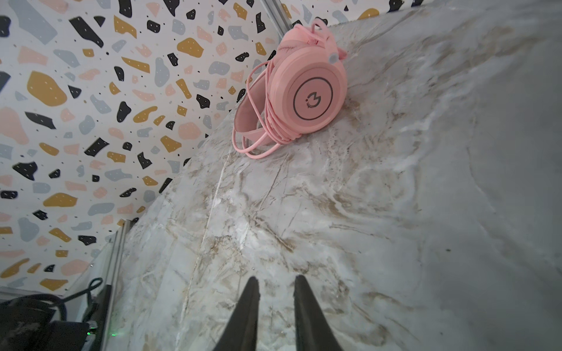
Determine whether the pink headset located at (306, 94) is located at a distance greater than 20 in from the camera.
No
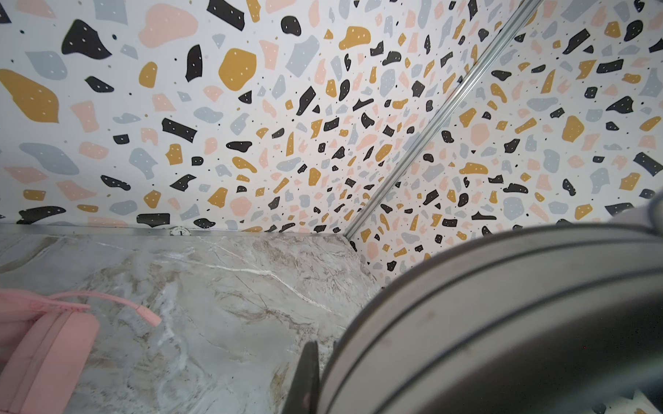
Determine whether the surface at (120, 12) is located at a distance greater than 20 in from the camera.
No
